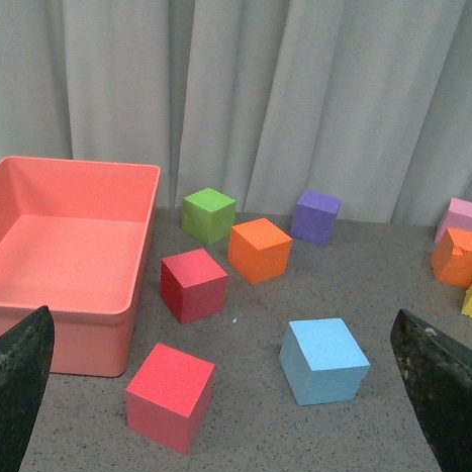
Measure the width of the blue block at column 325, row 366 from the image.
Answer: approx. 8.4 cm
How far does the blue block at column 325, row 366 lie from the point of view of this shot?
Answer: approx. 37.6 cm
